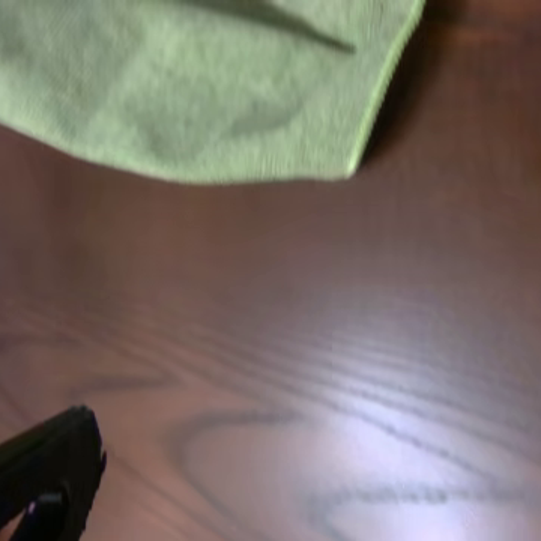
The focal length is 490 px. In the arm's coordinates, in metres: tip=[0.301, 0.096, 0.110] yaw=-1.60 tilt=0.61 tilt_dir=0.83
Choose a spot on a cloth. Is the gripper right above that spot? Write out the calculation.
Cloth: at (190, 90)
Where the gripper would land: (465, 340)
Offset right in the image ≈ -0.130 m
Offset up in the image ≈ 0.115 m
Image right, in the arm's axes = (cos(yaw), sin(yaw)) = (cos(-1.60), sin(-1.60)) = (-0.029, -1.000)
Image up, in the arm's axes = (-sin(yaw), cos(yaw)) = (1.000, -0.029)
Move = offset right × image right + offset up × image up = -0.130 × (-0.029, -1.000) + 0.115 × (1.000, -0.029) = (0.119, 0.127) m
Target = tip + move = (0.301, 0.096) + (0.119, 0.127) = (0.420, 0.223) m
Distance to move = √(0.119² + 0.127²) = 0.174 m
Lined up (within 0.02 m)? 0.174 ≥ 0.02, so no
